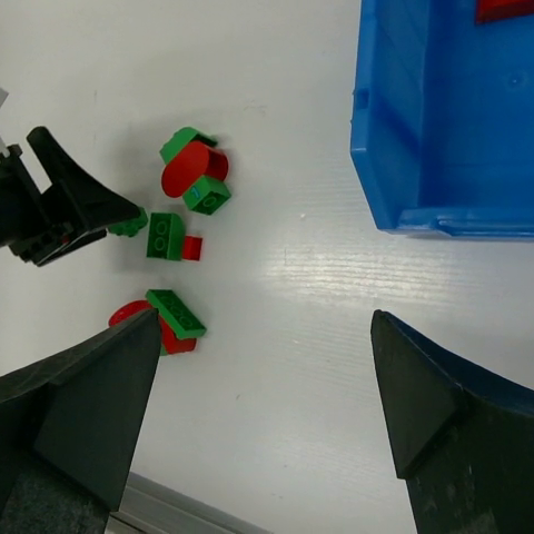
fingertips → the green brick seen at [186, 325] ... 283 mm
